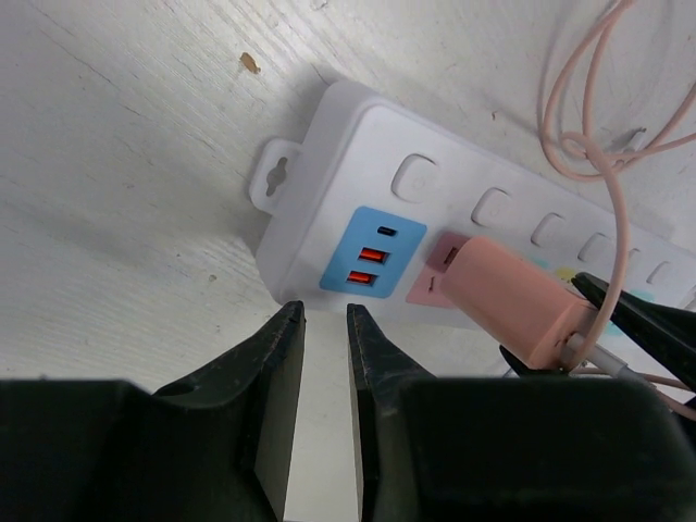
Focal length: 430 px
Prompt: how much left or right till im lined up with the pink adapter at (523, 307)
Measure in cm. Round it.
Response: Right: 6cm.

Prompt: please estimate depth for the pink adapter at (523, 307)
Measure in cm. Round it.
Response: 14cm.

